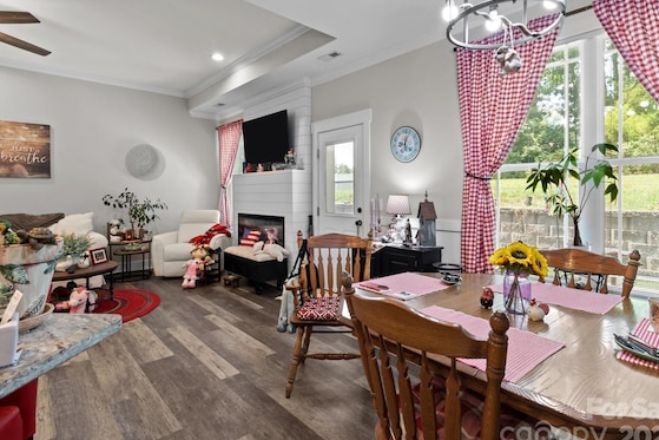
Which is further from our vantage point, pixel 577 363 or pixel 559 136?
pixel 559 136

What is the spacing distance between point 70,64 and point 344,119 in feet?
12.4

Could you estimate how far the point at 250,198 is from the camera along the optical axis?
5.51 meters

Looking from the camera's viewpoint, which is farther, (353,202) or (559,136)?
(353,202)

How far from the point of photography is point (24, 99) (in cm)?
480

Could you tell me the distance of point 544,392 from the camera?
2.97ft

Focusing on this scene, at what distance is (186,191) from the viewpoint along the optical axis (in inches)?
249

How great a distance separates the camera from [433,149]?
3.43m

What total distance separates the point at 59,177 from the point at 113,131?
1002 millimetres

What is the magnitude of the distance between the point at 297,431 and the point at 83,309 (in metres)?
2.93

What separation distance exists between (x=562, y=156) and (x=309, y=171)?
2.91m

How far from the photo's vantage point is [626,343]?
1102 millimetres

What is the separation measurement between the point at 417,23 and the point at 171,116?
4534mm

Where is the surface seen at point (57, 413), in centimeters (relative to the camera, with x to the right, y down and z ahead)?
(-158, 112, 210)

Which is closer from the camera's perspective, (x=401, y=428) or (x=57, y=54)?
(x=401, y=428)

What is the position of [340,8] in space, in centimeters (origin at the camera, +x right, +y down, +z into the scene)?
(9, -174, 292)

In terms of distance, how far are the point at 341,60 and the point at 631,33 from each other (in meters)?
2.58

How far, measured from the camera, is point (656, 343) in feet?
3.79

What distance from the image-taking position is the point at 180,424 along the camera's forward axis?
78.3 inches

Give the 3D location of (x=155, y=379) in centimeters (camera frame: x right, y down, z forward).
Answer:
(-120, 109, 247)

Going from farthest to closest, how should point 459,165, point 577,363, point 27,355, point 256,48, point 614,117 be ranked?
point 256,48 > point 459,165 > point 614,117 > point 577,363 > point 27,355

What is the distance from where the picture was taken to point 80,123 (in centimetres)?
521

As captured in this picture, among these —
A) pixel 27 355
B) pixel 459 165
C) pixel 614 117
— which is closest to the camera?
pixel 27 355
